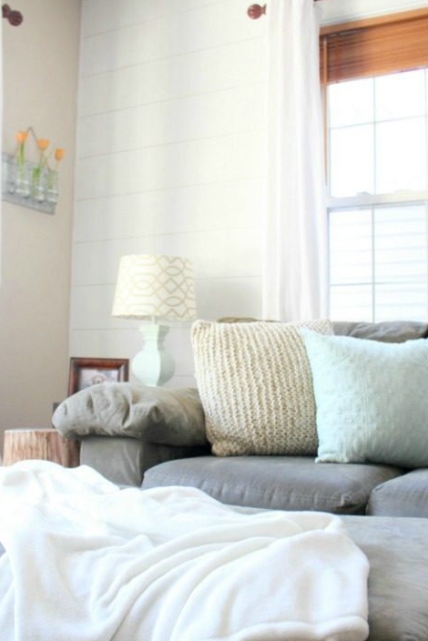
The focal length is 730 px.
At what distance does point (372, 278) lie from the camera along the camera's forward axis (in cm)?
346

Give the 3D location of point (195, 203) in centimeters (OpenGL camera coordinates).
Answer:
(-10, 62, -385)

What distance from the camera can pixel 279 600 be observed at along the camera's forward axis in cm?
90

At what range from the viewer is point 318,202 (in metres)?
3.37

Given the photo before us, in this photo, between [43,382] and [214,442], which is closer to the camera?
[214,442]

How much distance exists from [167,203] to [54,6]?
1.30 metres

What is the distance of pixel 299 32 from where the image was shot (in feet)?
11.3

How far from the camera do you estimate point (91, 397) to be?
2.24 metres

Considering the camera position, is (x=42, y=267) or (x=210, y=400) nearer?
(x=210, y=400)

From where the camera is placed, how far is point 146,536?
121 centimetres

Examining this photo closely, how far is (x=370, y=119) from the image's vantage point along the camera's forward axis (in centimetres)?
353

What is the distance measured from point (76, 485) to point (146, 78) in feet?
9.83

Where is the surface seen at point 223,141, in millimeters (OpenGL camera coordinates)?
(50, 933, -3793)

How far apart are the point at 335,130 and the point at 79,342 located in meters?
1.80

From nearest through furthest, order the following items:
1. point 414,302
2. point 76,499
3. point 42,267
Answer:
point 76,499, point 414,302, point 42,267

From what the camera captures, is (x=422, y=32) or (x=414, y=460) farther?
(x=422, y=32)

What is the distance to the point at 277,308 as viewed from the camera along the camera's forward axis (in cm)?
335

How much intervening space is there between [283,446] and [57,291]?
2.22m

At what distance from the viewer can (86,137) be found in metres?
4.20

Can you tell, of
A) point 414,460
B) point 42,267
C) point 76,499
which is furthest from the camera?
point 42,267

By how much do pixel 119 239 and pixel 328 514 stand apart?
2982 mm

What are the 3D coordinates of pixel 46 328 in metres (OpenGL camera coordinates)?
(-0.91, -0.04, -3.98)

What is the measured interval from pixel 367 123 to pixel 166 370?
1.54 meters
